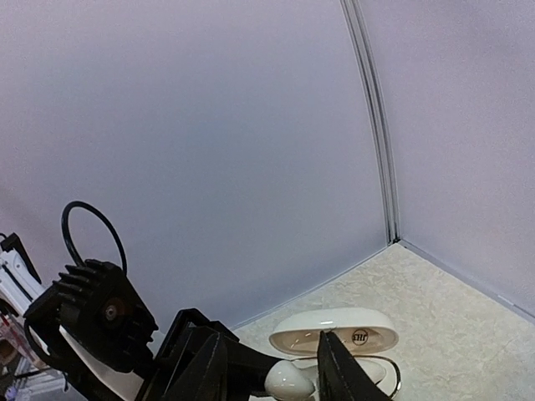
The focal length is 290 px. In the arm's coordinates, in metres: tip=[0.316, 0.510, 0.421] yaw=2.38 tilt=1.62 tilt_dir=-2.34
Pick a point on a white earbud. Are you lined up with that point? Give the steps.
White earbud: pixel (287, 383)
Where the gripper would land if it went straight down: (285, 373)
Offset right in the image ≈ 0.000 m
Offset up in the image ≈ -0.006 m
Image right, in the arm's axes = (cos(yaw), sin(yaw)) = (cos(2.38), sin(2.38)) = (-0.724, 0.690)
Image up, in the arm's axes = (-sin(yaw), cos(yaw)) = (-0.690, -0.724)
Move = offset right × image right + offset up × image up = 0.000 × (-0.724, 0.690) + (-0.006) × (-0.690, -0.724) = (0.004, 0.004) m
Target = tip + move = (0.316, 0.510) + (0.004, 0.004) = (0.320, 0.514) m
Length of the move = √(0.004² + 0.004²) = 0.006 m
Lined up (within 0.02 m)? 0.006 < 0.02, so yes
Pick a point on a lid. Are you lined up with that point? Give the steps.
Lid: pixel (366, 332)
Where the gripper would land if it went straight down: (285, 373)
Offset right in the image ≈ 0.035 m
Offset up in the image ≈ 0.004 m
Image right, in the arm's axes = (cos(yaw), sin(yaw)) = (cos(2.38), sin(2.38)) = (-0.724, 0.690)
Image up, in the arm's axes = (-sin(yaw), cos(yaw)) = (-0.690, -0.724)
Move = offset right × image right + offset up × image up = 0.035 × (-0.724, 0.690) + 0.004 × (-0.690, -0.724) = (-0.028, 0.021) m
Target = tip + move = (0.316, 0.510) + (-0.028, 0.021) = (0.288, 0.531) m
Length of the move = √((-0.028)² + 0.021²) = 0.035 m
Lined up (within 0.02 m)? 0.035 ≥ 0.02, so no
